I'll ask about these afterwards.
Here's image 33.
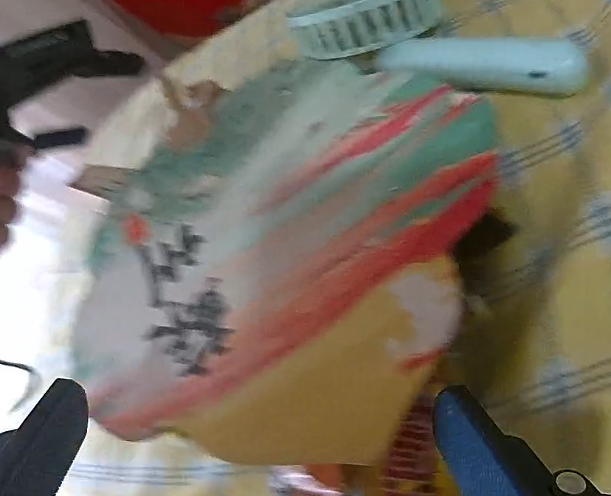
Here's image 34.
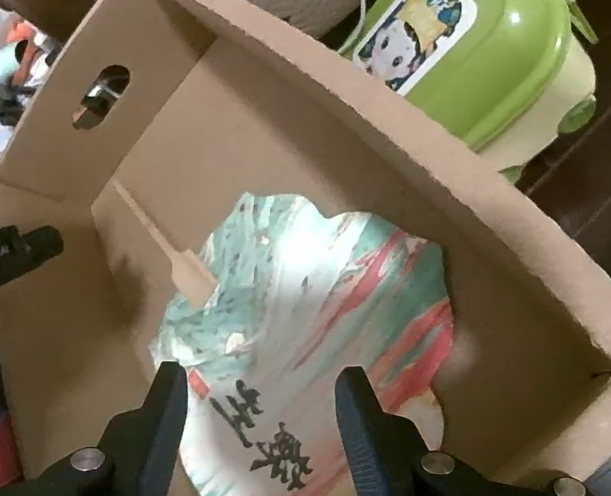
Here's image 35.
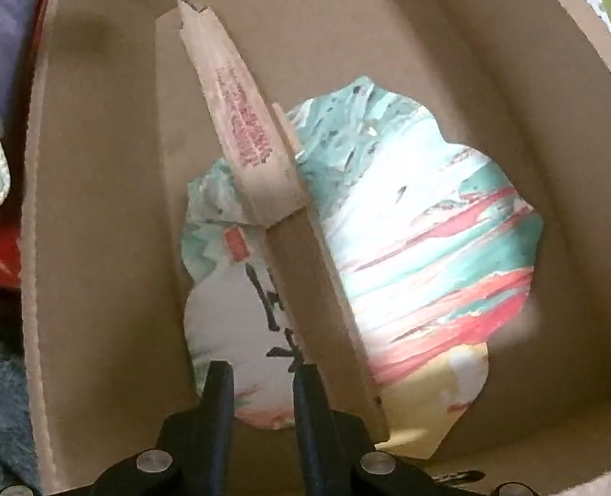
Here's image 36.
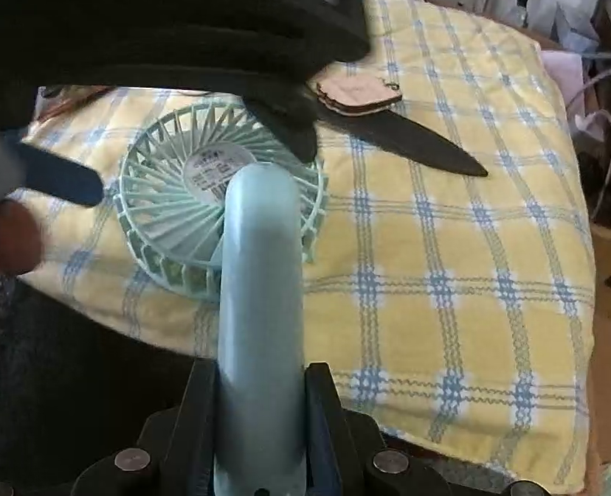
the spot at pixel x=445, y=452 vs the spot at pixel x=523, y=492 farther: The spot at pixel x=445, y=452.
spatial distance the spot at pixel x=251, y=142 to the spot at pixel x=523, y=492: 6 inches.
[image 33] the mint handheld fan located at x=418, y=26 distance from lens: 8 inches.
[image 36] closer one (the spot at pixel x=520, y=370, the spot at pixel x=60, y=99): The spot at pixel x=520, y=370.
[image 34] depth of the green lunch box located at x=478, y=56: 13 inches.
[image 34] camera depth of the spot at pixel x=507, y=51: 13 inches.
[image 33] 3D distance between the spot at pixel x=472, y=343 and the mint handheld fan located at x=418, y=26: 6 inches.
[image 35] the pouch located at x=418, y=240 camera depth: 9 inches.
